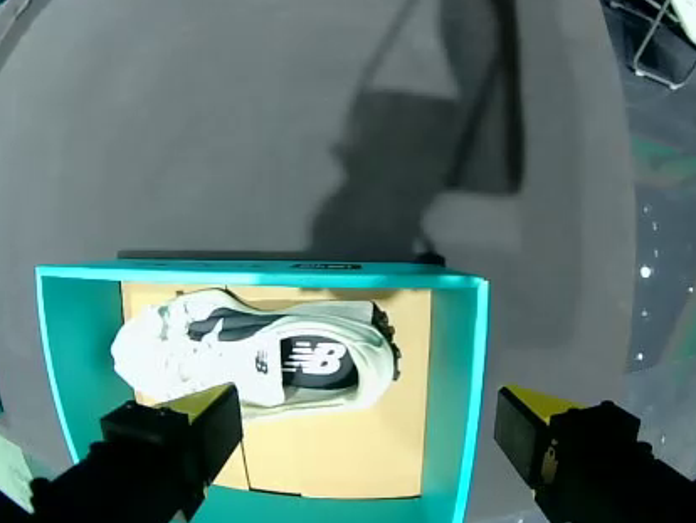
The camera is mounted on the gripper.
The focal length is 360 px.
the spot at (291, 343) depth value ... 0.31 m.
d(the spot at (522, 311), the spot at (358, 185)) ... 0.22 m.
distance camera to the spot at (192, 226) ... 0.36 m.
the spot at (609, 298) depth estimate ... 0.36 m.
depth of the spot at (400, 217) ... 0.36 m.
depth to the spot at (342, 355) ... 0.31 m.
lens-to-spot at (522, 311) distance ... 0.36 m.
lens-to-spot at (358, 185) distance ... 0.36 m.
